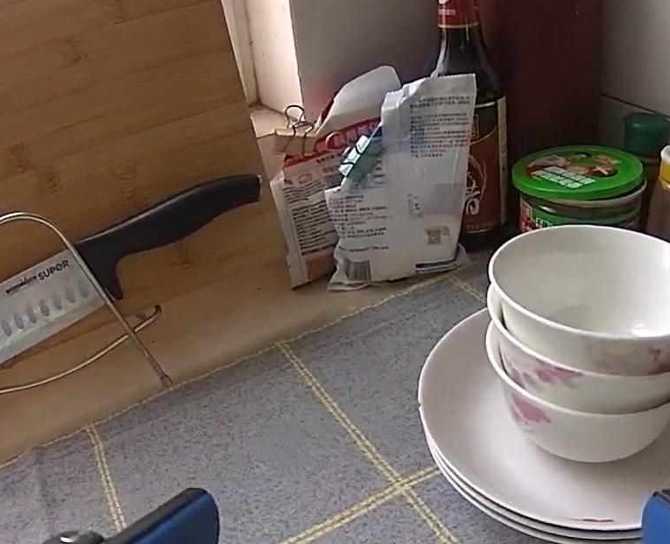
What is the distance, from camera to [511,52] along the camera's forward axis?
0.48 meters

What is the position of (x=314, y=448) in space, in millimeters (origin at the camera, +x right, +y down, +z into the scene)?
(-13, 100, 364)

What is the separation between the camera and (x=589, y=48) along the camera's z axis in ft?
1.62

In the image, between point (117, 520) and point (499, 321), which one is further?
point (117, 520)

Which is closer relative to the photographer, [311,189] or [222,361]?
[222,361]

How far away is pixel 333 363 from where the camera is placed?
0.43 m

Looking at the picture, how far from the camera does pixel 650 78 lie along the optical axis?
48.9 cm

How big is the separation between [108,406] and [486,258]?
0.31 meters

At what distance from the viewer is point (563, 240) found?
0.32m

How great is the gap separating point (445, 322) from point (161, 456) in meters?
0.21

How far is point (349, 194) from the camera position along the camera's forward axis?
479mm

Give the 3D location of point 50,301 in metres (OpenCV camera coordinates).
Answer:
(-0.185, 0.015, 0.395)

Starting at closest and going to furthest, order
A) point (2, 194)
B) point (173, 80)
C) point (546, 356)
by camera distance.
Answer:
point (546, 356)
point (2, 194)
point (173, 80)

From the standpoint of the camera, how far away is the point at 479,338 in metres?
0.36

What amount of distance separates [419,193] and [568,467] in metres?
0.24

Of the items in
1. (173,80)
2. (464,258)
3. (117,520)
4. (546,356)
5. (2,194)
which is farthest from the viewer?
(464,258)

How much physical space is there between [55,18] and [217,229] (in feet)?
0.62

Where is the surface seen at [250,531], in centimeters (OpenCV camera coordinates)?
(-4.7, 13.2, 31.8)

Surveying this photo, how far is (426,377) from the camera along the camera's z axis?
1.088ft

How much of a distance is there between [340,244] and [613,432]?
272mm

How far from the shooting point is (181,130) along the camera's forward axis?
0.43 meters

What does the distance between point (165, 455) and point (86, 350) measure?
15.2cm

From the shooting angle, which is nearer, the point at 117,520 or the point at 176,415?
the point at 117,520
